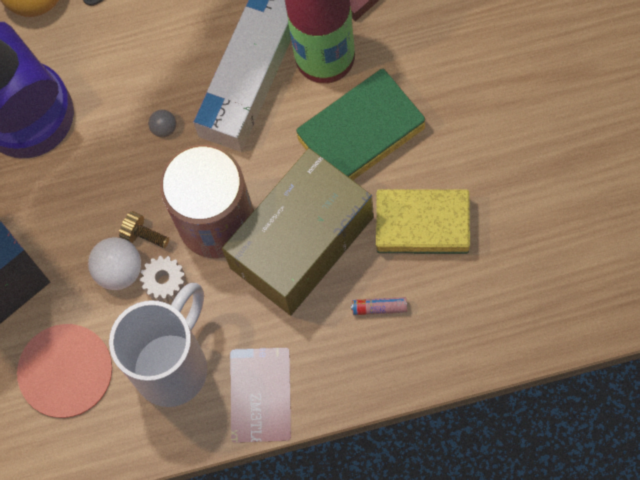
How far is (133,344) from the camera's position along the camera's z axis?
1.36m

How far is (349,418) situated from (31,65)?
0.43 metres

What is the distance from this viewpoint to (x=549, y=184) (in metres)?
1.43

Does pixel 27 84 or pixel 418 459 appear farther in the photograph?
pixel 418 459

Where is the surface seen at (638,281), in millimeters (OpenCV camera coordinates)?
(293, 38, 1392)

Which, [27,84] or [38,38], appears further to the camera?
[38,38]

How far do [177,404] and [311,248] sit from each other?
0.19 meters

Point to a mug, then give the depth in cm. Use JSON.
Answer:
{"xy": [160, 347], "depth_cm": 139.6}

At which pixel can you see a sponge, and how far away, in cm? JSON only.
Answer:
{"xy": [422, 221], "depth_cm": 139.7}

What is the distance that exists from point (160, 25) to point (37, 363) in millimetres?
358

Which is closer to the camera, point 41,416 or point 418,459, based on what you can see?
point 41,416

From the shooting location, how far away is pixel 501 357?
4.520ft

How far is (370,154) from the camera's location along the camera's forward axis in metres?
1.42

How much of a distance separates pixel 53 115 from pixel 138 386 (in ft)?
0.95

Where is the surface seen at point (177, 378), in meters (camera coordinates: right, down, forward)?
(-0.122, 0.119, 1.303)

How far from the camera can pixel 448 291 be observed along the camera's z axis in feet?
4.59

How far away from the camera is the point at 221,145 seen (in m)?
1.46

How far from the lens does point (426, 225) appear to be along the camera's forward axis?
4.578ft

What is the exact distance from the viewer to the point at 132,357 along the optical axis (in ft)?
4.51
